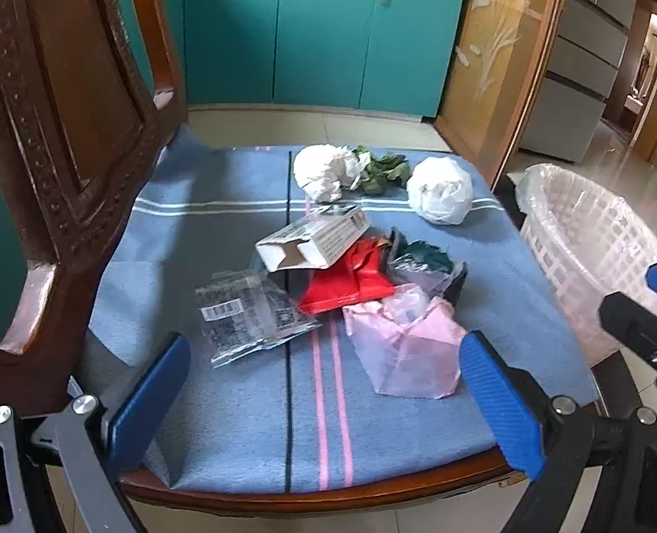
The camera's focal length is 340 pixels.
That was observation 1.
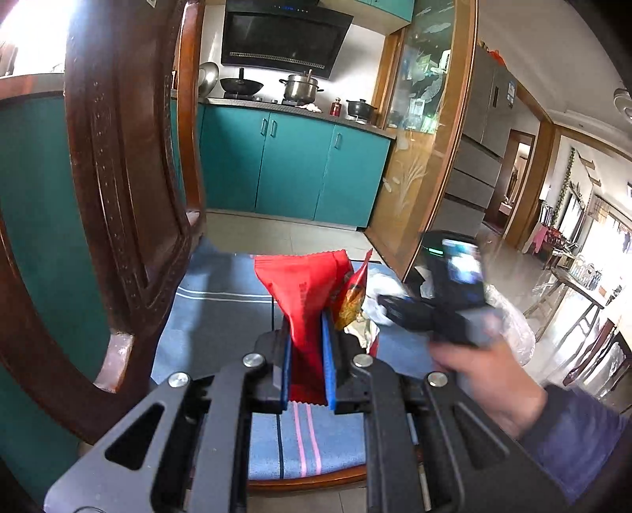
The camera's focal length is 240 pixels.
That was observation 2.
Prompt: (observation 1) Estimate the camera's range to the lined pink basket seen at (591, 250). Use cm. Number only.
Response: 43.9

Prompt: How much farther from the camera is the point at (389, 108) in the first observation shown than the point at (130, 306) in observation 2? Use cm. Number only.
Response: 137.9

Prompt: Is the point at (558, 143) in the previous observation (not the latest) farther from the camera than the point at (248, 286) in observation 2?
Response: yes

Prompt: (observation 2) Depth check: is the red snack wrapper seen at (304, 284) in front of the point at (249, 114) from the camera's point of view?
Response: yes

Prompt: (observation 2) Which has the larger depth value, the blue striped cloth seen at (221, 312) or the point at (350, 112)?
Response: point at (350, 112)

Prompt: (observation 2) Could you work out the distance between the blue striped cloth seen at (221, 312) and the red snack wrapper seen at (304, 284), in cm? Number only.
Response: 26.2

